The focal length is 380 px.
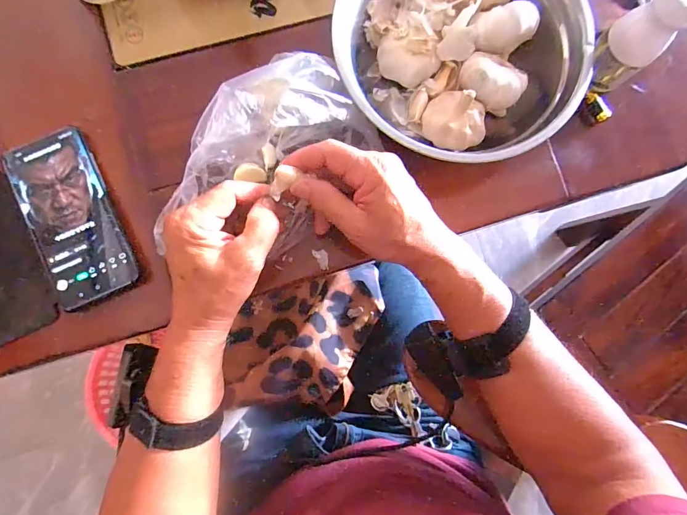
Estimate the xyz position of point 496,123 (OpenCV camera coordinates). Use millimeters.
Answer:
(161, -141, 403)

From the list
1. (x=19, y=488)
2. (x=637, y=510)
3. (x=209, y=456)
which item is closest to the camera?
(x=637, y=510)

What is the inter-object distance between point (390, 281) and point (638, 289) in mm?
472

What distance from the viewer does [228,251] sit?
290 millimetres

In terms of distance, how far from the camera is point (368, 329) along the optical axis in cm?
52.3

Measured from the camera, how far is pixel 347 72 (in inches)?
12.76

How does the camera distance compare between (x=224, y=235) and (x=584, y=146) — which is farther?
(x=584, y=146)

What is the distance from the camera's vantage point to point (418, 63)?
0.36 m

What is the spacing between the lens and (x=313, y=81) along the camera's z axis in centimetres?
31.0

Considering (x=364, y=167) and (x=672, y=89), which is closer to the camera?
(x=364, y=167)

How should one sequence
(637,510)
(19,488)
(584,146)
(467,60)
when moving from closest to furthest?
(637,510), (467,60), (584,146), (19,488)

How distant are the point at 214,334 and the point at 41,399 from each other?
1.03m

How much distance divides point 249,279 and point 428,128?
0.22 meters

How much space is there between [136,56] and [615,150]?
51.0cm

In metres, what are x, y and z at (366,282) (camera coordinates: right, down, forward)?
(0.031, 0.034, 0.519)

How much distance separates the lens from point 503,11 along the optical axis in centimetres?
34.6

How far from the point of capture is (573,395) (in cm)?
30.7

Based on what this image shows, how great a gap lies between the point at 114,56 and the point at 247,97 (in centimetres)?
19.5

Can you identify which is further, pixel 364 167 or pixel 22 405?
pixel 22 405

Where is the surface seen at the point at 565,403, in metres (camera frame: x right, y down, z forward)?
(0.182, 0.119, 0.312)

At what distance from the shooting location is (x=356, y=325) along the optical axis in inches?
20.42

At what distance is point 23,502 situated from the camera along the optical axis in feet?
3.23

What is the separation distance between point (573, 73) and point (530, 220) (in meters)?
0.86
